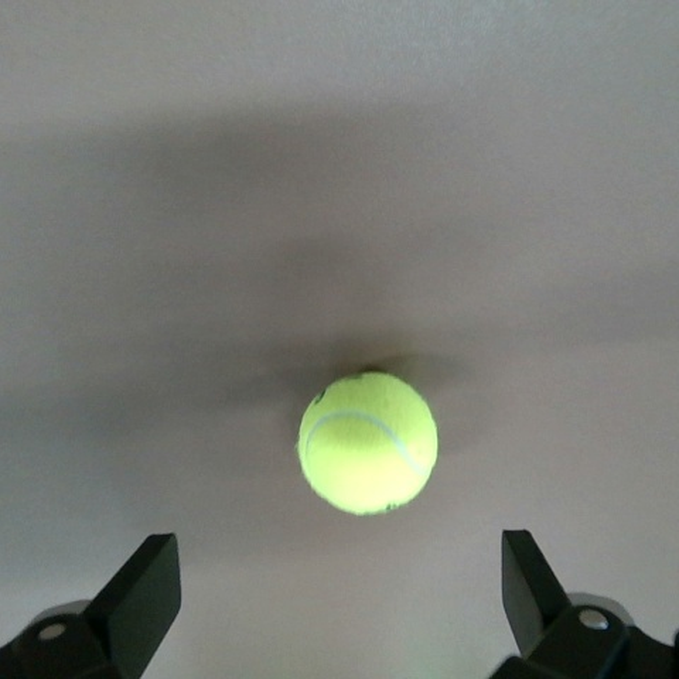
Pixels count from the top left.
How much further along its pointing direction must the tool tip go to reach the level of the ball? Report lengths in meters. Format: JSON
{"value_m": 0.089}
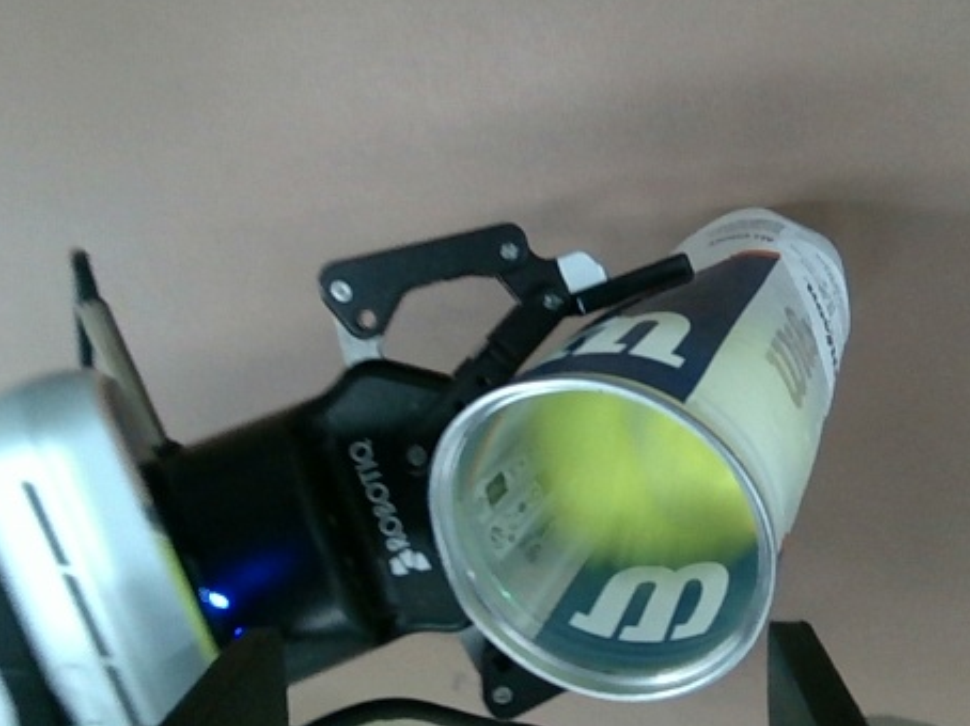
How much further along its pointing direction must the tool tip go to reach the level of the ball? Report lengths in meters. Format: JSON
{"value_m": 0.083}
